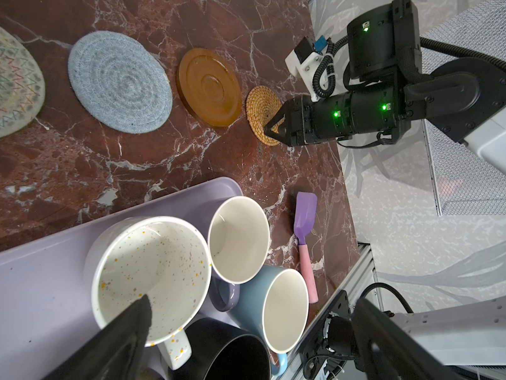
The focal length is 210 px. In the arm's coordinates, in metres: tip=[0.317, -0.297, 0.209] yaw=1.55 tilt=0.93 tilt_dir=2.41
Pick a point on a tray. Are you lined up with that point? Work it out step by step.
Tray: at (21, 318)
Spot straight below the gripper: (133, 265)
Gap right in the image ~ -0.080 m
Gap up in the image ~ -0.034 m
Image right, in the arm's axes = (cos(yaw), sin(yaw)) = (cos(1.55), sin(1.55)) = (0.021, 1.000)
Image up, in the arm's axes = (-sin(yaw), cos(yaw)) = (-1.000, 0.021)
Move = gap right * image right + gap up * image up = -0.080 * (0.021, 1.000) + (-0.034) * (-1.000, 0.021) = (0.032, -0.081) m
Target = tip + move = (0.317, -0.297) + (0.032, -0.081) = (0.349, -0.378) m
Length of the move = sqrt(0.032**2 + (-0.081)**2) = 0.087 m
Lined up (within 0.02 m)? 0.087 >= 0.02, so no
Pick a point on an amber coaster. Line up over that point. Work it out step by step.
Amber coaster: at (206, 79)
Spot straight below the gripper: (133, 265)
Gap right in the image ~ 0.075 m
Gap up in the image ~ 0.244 m
Image right, in the arm's axes = (cos(yaw), sin(yaw)) = (cos(1.55), sin(1.55)) = (0.021, 1.000)
Image up, in the arm's axes = (-sin(yaw), cos(yaw)) = (-1.000, 0.021)
Move = gap right * image right + gap up * image up = 0.075 * (0.021, 1.000) + 0.244 * (-1.000, 0.021) = (-0.242, 0.080) m
Target = tip + move = (0.317, -0.297) + (-0.242, 0.080) = (0.075, -0.217) m
Length of the move = sqrt((-0.242)**2 + 0.080**2) = 0.255 m
Lined up before moving (within 0.02 m)? 0.255 >= 0.02, so no
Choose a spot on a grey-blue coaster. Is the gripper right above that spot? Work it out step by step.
Grey-blue coaster: at (118, 78)
Spot straight below the gripper: (133, 265)
Gap right in the image ~ -0.035 m
Gap up in the image ~ 0.193 m
Image right, in the arm's axes = (cos(yaw), sin(yaw)) = (cos(1.55), sin(1.55)) = (0.021, 1.000)
Image up, in the arm's axes = (-sin(yaw), cos(yaw)) = (-1.000, 0.021)
Move = gap right * image right + gap up * image up = -0.035 * (0.021, 1.000) + 0.193 * (-1.000, 0.021) = (-0.194, -0.031) m
Target = tip + move = (0.317, -0.297) + (-0.194, -0.031) = (0.123, -0.328) m
Length of the move = sqrt((-0.194)**2 + (-0.031)**2) = 0.196 m
Lined up (within 0.02 m)? 0.196 >= 0.02, so no
